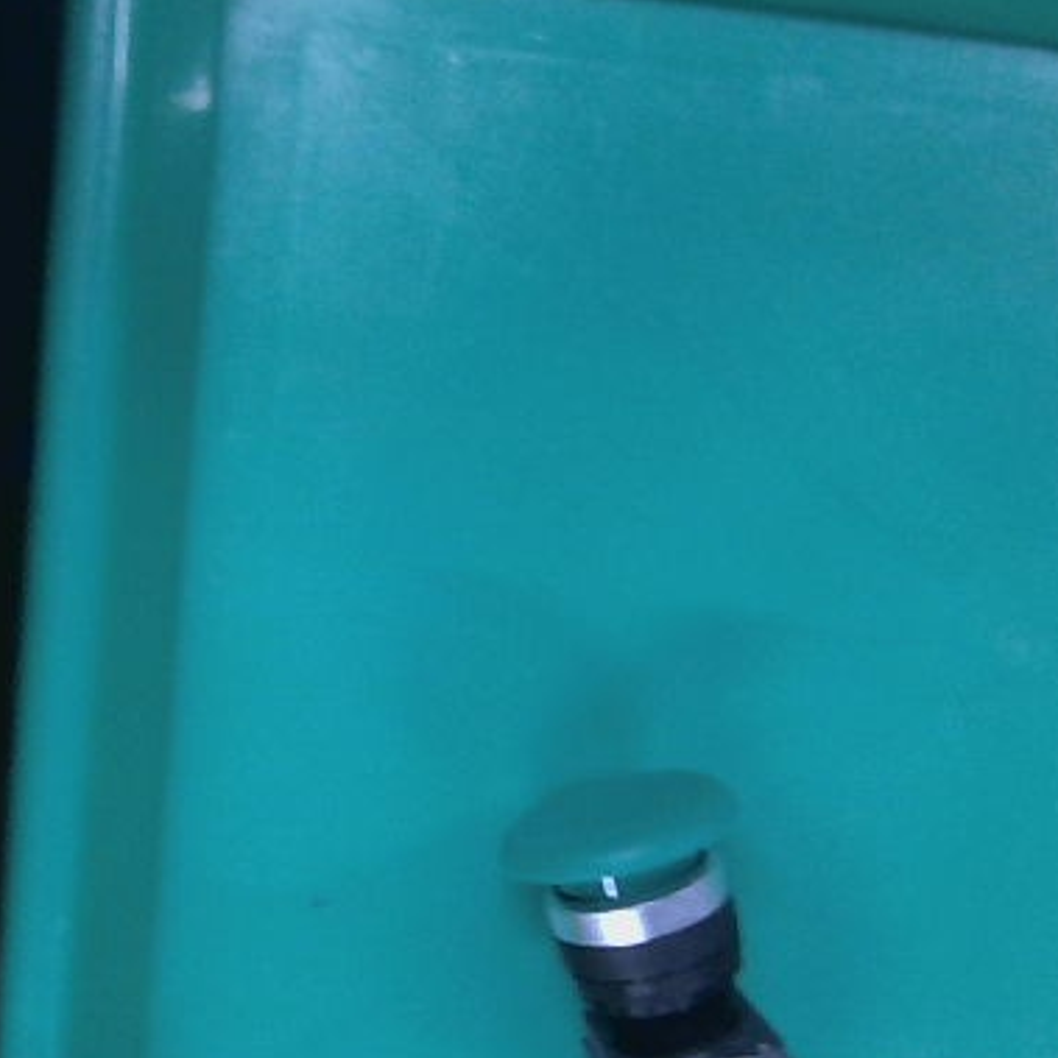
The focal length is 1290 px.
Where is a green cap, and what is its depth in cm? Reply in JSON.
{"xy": [623, 827], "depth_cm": 20.1}
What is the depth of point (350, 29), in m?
0.216
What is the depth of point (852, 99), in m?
0.220
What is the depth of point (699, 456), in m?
0.223
